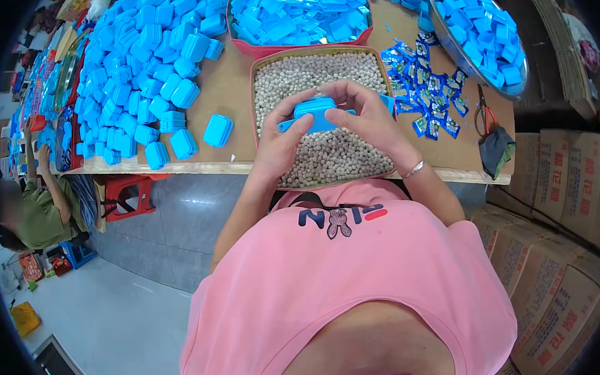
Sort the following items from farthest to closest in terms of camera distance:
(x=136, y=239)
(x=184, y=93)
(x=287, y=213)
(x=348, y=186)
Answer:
1. (x=136, y=239)
2. (x=184, y=93)
3. (x=348, y=186)
4. (x=287, y=213)

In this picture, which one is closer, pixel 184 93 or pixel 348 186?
pixel 348 186

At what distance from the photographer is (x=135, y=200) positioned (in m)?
1.303

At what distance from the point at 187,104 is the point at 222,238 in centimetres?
29.6

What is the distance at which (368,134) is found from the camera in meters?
0.264

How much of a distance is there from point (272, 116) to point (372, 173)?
20.5 cm

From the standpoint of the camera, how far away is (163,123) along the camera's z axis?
36.0cm

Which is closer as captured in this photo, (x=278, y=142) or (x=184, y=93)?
(x=278, y=142)

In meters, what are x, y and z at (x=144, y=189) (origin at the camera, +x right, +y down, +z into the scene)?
(-1.011, 0.016, 1.101)

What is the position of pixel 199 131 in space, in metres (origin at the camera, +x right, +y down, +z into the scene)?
(-0.224, -0.123, 0.421)

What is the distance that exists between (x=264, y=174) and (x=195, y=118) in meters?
0.258

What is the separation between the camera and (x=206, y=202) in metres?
1.232

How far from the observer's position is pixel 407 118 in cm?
38.0

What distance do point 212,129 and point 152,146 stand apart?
0.560 feet

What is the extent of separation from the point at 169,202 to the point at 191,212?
0.626 feet

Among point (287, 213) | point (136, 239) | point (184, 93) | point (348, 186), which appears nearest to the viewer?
point (287, 213)

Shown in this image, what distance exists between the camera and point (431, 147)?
38.8cm

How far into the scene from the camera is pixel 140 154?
438 mm

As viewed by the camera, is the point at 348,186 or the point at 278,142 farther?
the point at 348,186

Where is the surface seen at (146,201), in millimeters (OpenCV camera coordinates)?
(-1015, 96, 1133)

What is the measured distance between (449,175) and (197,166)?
58.3cm

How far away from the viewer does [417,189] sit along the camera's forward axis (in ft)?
0.989

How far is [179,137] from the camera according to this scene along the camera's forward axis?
0.385 metres
